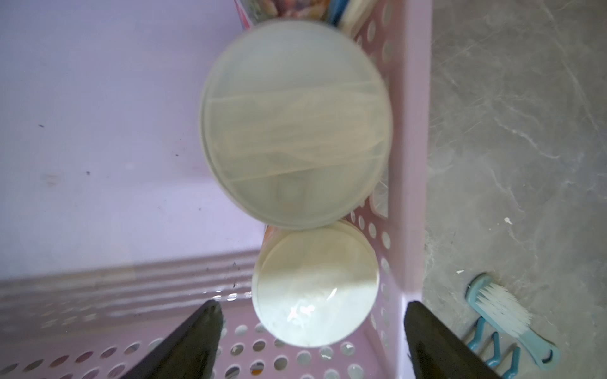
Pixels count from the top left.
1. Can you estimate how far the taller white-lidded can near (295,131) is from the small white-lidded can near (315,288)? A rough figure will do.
Estimated: 0.07m.
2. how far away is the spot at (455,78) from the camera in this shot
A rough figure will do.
Depth: 0.18m.
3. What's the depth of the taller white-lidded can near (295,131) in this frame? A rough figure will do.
0.08m from the camera.
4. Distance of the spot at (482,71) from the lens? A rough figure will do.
About 0.18m from the camera.
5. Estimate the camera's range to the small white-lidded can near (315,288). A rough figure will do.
0.11m or so.
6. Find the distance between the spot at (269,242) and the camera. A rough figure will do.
About 0.10m from the camera.
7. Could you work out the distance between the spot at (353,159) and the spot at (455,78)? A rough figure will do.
Estimated: 0.16m.
